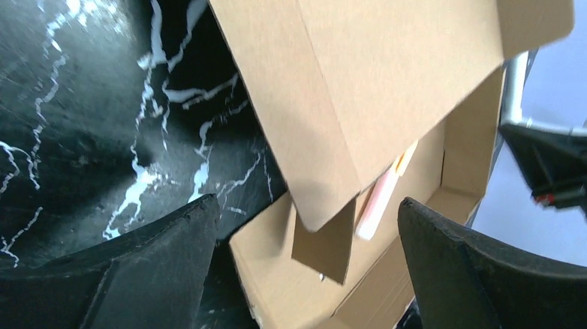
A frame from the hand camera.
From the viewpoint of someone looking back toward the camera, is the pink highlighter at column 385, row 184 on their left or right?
left

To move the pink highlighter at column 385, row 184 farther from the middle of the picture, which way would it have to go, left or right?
right

